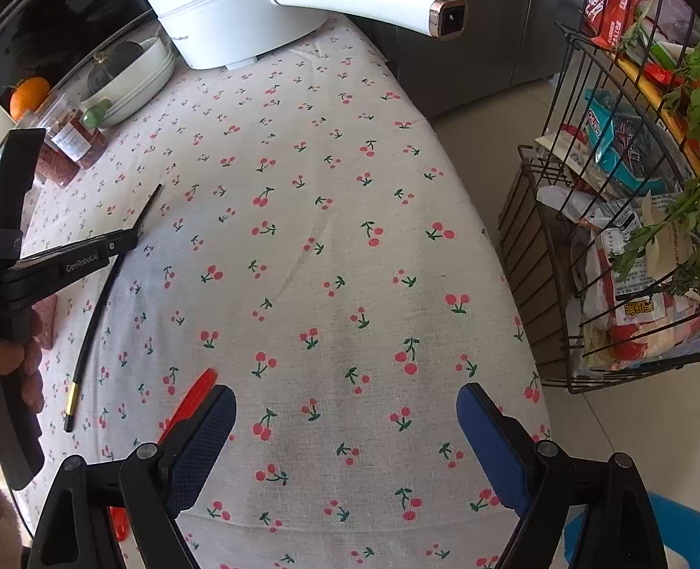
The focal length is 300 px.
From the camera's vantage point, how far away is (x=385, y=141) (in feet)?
0.702

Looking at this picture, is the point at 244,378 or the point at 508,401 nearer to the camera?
the point at 508,401

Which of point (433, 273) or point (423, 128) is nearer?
point (433, 273)

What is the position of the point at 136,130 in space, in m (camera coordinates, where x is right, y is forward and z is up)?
(-0.280, 0.289, 0.211)

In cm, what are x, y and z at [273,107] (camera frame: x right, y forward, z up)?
(-7.3, 25.1, 17.3)

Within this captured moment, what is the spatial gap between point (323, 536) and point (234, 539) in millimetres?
56

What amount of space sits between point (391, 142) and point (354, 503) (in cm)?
24.0

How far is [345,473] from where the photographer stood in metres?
0.133

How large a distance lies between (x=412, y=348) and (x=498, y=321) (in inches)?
2.06

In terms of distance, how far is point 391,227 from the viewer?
0.602 ft

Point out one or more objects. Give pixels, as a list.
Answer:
- red utensil (193, 396)

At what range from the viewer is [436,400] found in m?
0.142

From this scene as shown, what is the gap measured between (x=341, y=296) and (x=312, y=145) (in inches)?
5.18

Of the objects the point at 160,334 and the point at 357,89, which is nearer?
the point at 160,334

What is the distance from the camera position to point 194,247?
7.97 inches

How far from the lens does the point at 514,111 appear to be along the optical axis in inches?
24.24

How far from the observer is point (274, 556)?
0.115 meters

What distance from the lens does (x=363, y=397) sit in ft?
0.489
